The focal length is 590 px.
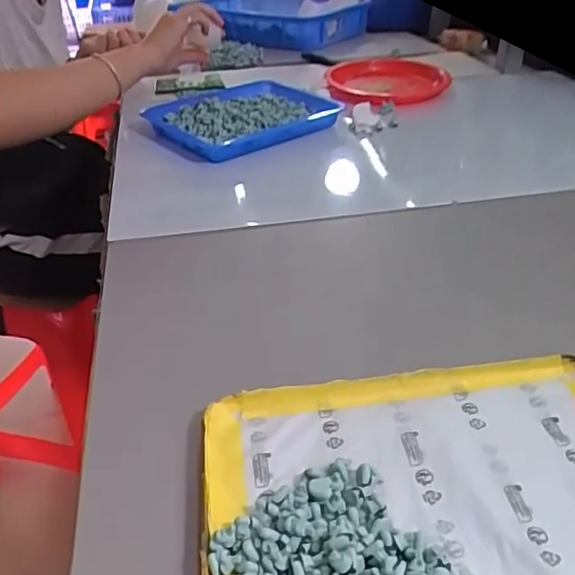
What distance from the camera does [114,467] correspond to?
712 mm

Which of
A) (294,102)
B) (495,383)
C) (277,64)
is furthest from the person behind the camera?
(277,64)

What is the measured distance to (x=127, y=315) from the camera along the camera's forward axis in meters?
0.595

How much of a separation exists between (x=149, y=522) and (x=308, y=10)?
899 mm

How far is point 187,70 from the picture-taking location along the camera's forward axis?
38.04 inches

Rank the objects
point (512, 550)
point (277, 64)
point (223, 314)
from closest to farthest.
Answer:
point (512, 550) → point (223, 314) → point (277, 64)

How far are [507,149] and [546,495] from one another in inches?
44.40

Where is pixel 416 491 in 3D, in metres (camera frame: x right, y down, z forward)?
(0.067, 0.106, 0.309)

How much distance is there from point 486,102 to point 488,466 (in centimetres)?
99.5

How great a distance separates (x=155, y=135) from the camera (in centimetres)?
73.8

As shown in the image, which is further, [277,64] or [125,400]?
[277,64]

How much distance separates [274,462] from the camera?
32.4 centimetres

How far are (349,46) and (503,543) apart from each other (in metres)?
1.116

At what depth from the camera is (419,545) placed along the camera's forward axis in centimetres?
26.9

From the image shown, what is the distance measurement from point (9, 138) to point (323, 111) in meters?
0.380

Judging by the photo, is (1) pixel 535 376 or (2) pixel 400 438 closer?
(2) pixel 400 438

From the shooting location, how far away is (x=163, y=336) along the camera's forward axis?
0.622 metres

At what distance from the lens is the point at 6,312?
1.015 meters

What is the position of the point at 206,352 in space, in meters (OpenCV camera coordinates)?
(-0.088, 0.071, 0.641)

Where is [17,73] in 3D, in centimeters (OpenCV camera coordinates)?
(-30.7, -24.4, 67.6)

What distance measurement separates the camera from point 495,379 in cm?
36.8

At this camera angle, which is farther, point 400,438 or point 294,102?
point 294,102

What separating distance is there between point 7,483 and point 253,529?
1200 millimetres
